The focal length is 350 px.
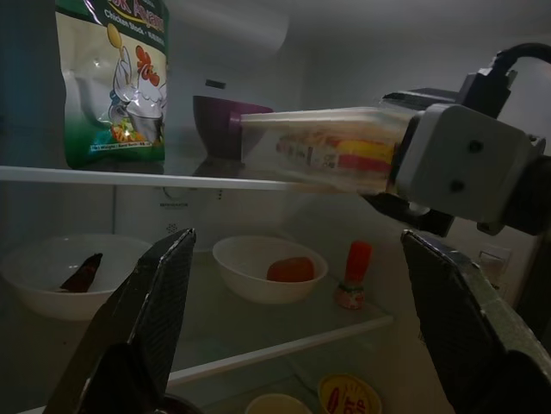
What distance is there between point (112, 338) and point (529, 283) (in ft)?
1.297

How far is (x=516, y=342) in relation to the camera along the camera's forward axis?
63mm

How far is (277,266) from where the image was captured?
1.528 feet

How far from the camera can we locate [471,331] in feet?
0.232

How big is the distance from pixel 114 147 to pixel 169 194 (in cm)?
30.6

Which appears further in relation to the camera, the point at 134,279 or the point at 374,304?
the point at 374,304

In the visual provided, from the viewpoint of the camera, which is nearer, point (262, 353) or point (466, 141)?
point (466, 141)

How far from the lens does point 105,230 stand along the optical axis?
1.716ft

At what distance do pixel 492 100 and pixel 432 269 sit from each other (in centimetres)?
11.0

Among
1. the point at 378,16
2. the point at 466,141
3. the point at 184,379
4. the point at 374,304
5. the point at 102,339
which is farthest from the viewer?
the point at 374,304

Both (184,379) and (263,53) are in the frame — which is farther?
(263,53)

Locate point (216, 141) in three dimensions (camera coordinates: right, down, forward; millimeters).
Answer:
(-77, -87, 450)

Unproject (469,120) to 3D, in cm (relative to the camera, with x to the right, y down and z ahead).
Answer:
(8.4, -3.8, 14.8)

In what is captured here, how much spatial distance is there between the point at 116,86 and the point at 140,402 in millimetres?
250

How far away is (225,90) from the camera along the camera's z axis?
55.4cm

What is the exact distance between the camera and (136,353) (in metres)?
0.066

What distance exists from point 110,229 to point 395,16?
0.483m

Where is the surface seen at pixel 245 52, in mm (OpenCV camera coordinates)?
(-41, -213, 471)

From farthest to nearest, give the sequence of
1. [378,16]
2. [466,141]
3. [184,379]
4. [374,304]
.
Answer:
[374,304] → [378,16] → [184,379] → [466,141]

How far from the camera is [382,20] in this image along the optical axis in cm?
40.7

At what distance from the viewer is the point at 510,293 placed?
13.85 inches

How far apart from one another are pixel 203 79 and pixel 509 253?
1.515ft

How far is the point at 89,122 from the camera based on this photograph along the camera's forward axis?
0.803 ft
